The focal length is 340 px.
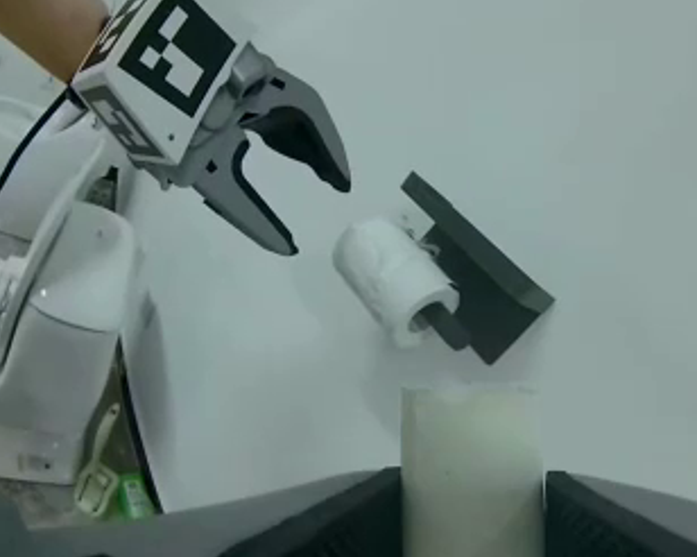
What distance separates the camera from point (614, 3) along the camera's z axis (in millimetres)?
294

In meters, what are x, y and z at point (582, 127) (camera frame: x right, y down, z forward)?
(0.243, -0.175, 0.300)

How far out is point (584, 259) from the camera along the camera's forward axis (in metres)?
0.274

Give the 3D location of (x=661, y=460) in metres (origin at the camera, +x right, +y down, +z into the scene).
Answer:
(0.256, 0.161, 0.184)

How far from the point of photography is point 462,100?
16.50 inches

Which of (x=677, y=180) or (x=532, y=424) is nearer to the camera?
(x=532, y=424)

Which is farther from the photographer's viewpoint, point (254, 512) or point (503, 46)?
point (503, 46)

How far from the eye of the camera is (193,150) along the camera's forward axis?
0.717 feet

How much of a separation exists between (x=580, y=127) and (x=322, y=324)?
0.417m

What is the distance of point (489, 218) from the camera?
355 mm

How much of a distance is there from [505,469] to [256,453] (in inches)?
22.16

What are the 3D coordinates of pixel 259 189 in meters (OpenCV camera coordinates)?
(-0.182, -0.176, 0.707)

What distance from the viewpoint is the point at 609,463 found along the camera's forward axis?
21.6 centimetres

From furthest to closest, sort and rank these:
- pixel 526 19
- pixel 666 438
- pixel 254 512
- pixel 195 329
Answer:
pixel 195 329, pixel 526 19, pixel 666 438, pixel 254 512

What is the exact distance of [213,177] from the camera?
231mm

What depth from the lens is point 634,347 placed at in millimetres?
226

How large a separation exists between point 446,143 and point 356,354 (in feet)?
0.976

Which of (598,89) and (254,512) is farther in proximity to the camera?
(598,89)

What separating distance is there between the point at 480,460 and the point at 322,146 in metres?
0.260

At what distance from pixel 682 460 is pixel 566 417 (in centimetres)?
11.5

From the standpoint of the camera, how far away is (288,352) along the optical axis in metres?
0.539

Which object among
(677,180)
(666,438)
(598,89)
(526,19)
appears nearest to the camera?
(666,438)

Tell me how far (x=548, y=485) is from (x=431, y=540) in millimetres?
42
